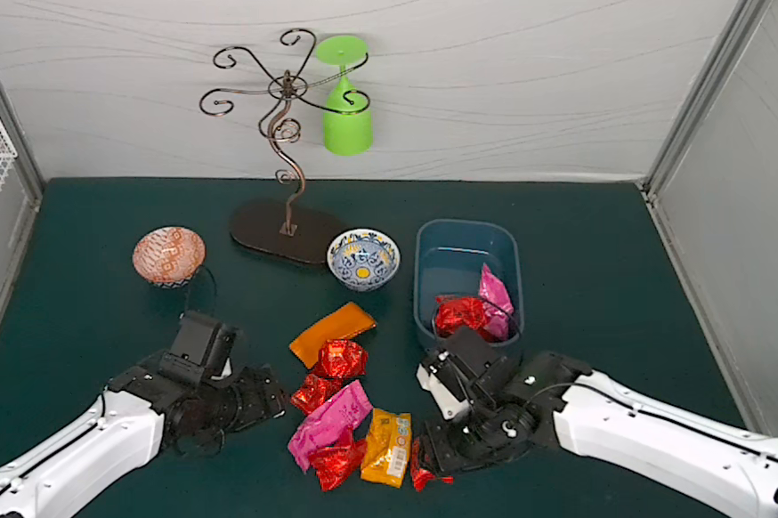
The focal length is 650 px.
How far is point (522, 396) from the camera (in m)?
0.599
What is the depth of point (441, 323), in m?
0.994
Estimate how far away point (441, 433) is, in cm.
74.6
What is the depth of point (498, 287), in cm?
103.2
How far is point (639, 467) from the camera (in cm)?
53.4
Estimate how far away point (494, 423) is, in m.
0.624
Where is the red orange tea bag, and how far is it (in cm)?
(340, 357), 96.8 cm
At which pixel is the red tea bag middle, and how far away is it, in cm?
(314, 388), 93.8 cm
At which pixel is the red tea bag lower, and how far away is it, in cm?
(338, 462), 86.5 cm
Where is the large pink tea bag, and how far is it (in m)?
(345, 410), 0.907 m
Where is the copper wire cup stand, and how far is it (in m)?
(287, 233), 1.148 m
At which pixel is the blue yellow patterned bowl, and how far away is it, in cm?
(362, 258), 112.1 cm
